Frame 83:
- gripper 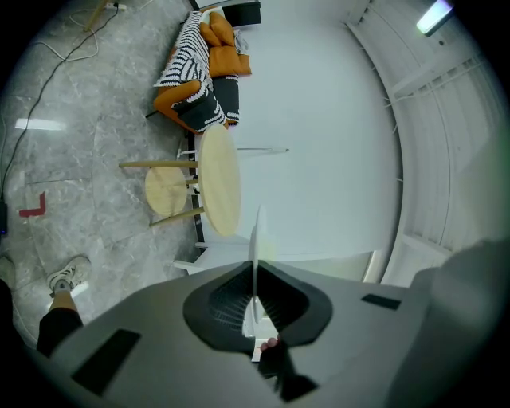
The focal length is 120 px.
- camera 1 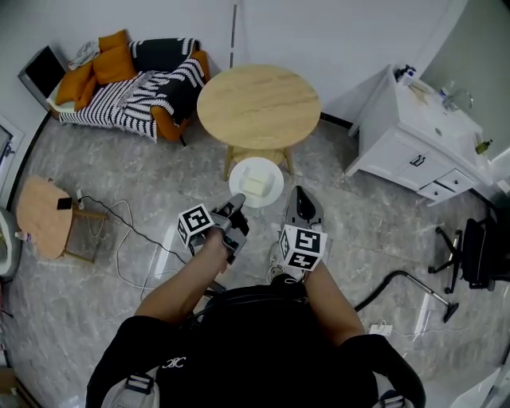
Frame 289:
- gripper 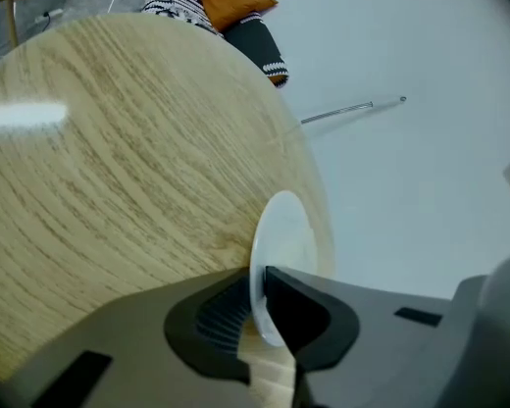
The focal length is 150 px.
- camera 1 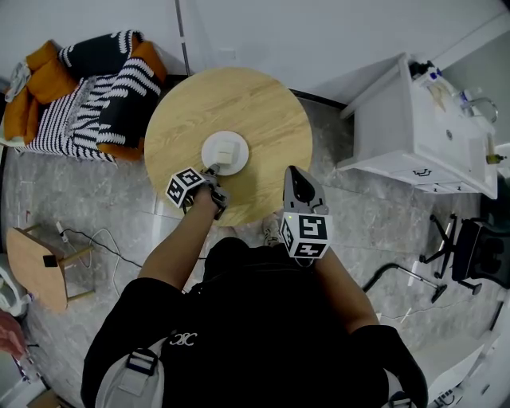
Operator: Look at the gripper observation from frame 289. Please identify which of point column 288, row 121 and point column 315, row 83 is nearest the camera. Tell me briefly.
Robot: Point column 288, row 121.
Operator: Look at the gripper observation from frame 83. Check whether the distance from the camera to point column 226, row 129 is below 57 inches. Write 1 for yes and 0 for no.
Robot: 1
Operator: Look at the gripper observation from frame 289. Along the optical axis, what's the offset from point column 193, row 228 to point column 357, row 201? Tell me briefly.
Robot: 21.2 inches more distance.
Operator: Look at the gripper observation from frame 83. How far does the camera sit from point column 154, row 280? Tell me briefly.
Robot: I'd estimate 27.6 inches.
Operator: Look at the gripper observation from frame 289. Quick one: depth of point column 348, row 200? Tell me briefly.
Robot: Depth: 25.4 inches.
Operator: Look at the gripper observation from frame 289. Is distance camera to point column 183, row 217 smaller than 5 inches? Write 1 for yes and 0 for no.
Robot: 1
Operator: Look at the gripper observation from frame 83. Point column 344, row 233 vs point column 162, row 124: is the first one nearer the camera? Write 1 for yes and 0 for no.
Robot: 0
